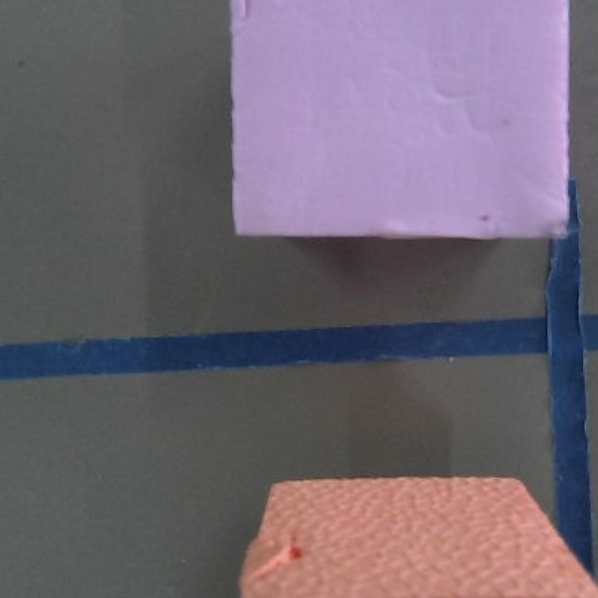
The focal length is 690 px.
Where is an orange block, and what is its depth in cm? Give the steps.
Position in the image: (415, 543)
Endpoints: (253, 539), (564, 539)
Size in the image = 564 - 253 = 311 px
Physical size ≈ 5.7 cm
Distance = focal length × physical size / size in the image = 690 × 5.7 / 311 = 12.6 cm
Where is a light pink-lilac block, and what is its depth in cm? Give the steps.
Position in the image: (402, 76)
Endpoints: (231, 74), (568, 74)
Size in the image = 568 - 231 = 337 px
Physical size ≈ 6.2 cm
Distance = focal length × physical size / size in the image = 690 × 6.2 / 337 = 12.7 cm
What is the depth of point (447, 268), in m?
0.187
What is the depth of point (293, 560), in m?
0.120
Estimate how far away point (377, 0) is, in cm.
12.6
